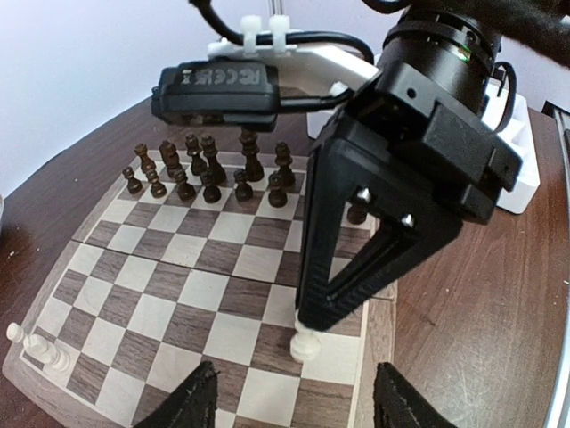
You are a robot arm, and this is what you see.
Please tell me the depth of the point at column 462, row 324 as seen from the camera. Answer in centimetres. about 19.0 centimetres
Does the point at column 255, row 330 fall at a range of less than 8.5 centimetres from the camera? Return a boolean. false
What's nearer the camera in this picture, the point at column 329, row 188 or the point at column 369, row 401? the point at column 329, row 188
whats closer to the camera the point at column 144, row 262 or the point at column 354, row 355 the point at column 354, row 355
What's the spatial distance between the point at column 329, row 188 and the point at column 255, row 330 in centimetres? about 11.1 centimetres
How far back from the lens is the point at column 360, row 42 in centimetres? about 10.1 centimetres
